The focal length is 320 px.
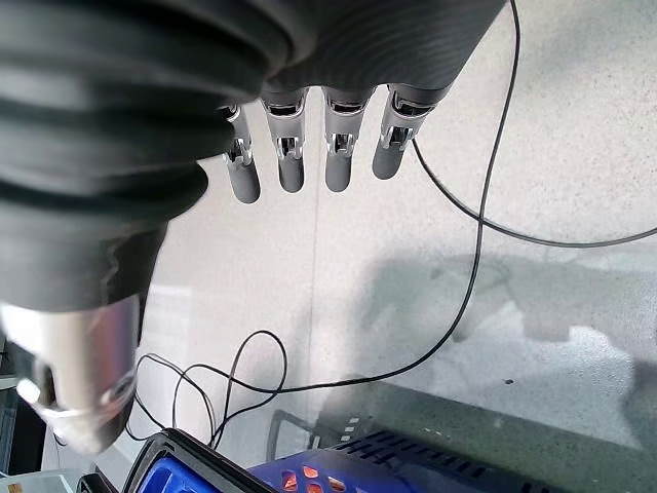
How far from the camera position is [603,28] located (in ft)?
1.404

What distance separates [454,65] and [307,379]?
62.2cm

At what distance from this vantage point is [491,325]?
456mm

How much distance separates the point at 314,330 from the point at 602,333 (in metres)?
0.433

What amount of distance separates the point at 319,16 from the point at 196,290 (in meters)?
0.960

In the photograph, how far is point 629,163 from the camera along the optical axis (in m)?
0.391

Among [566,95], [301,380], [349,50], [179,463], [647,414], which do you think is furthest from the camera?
[301,380]

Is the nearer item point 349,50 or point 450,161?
point 349,50

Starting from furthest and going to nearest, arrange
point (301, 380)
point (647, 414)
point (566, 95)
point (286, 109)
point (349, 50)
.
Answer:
point (301, 380), point (566, 95), point (647, 414), point (286, 109), point (349, 50)

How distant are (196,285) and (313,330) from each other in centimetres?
46.5

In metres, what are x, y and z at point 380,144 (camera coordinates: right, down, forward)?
(0.034, -0.060, 0.165)

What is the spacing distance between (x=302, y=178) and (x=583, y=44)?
517mm

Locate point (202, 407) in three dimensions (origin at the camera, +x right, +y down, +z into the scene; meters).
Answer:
(-0.278, 0.367, 0.832)

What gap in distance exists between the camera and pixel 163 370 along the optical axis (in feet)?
3.187

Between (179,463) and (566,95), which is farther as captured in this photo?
(566,95)

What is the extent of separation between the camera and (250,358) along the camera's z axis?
29.84 inches

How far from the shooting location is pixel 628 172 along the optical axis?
0.390 m

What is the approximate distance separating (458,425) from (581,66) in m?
0.517

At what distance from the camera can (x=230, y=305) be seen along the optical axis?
0.838 metres

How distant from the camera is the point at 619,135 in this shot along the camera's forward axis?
401mm

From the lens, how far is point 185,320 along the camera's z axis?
0.957 metres

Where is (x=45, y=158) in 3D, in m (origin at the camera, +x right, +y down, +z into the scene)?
(-0.033, -0.013, 0.041)

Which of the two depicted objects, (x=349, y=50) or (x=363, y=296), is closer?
(x=349, y=50)
